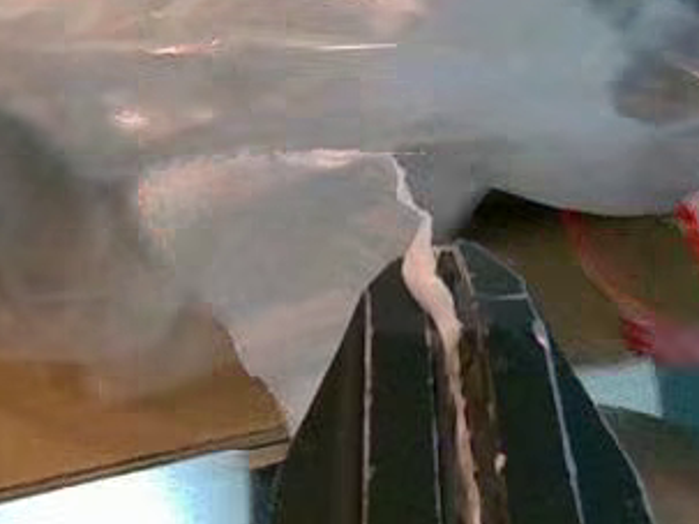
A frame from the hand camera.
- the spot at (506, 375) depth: 7.8 centimeters
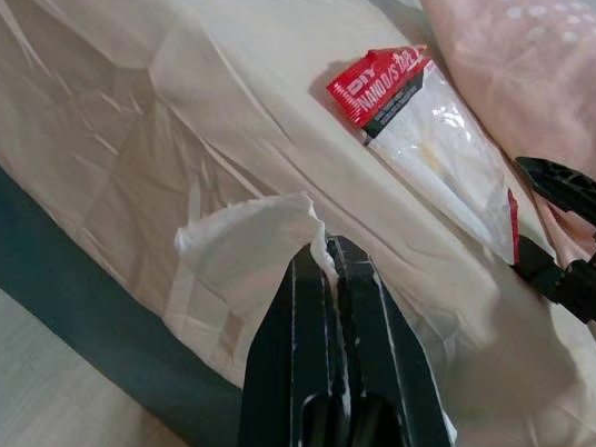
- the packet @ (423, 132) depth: 36.3 centimeters
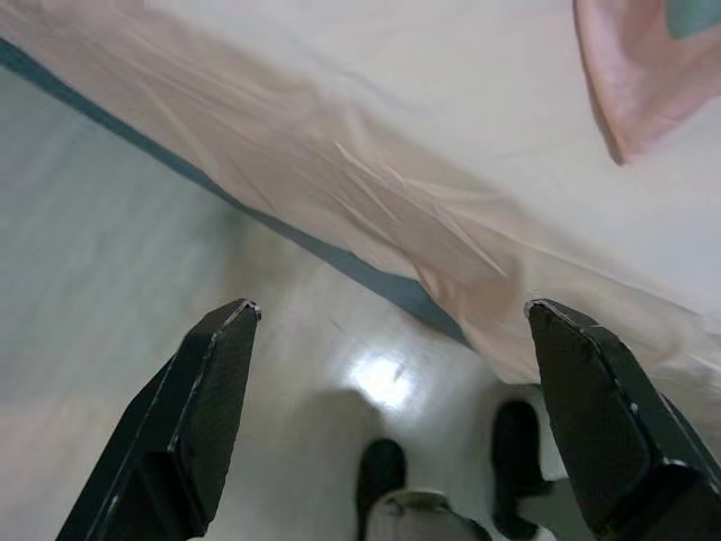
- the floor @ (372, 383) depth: 68.3 centimeters
